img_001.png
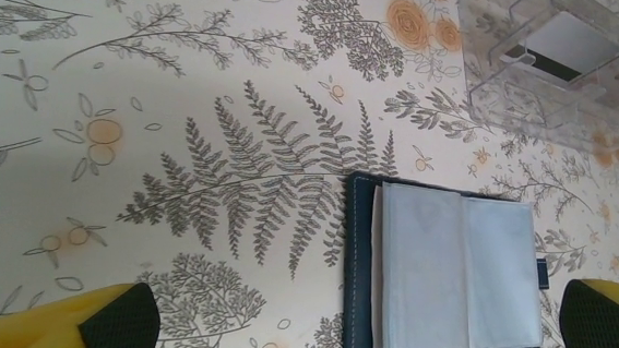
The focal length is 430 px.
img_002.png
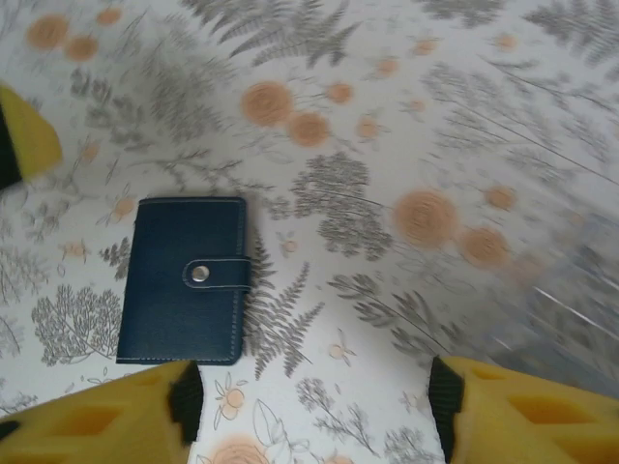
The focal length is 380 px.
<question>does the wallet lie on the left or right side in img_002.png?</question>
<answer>left</answer>
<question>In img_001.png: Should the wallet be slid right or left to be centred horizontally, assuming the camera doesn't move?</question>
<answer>left</answer>
